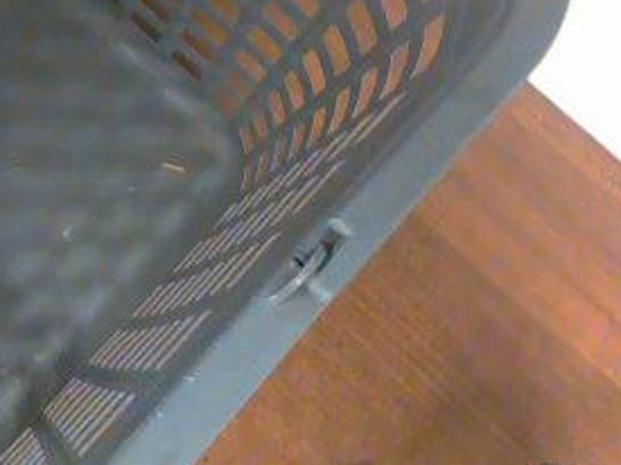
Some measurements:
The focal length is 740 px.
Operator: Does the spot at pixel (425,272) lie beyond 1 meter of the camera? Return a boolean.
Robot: False
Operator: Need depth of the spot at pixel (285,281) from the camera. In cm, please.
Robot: 20 centimeters
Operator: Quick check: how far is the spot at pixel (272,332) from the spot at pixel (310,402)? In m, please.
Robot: 0.30 meters
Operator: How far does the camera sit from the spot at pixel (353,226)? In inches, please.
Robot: 8 inches
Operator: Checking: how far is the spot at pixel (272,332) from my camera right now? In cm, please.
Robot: 20 centimeters
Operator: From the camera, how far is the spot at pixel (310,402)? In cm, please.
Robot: 49 centimeters
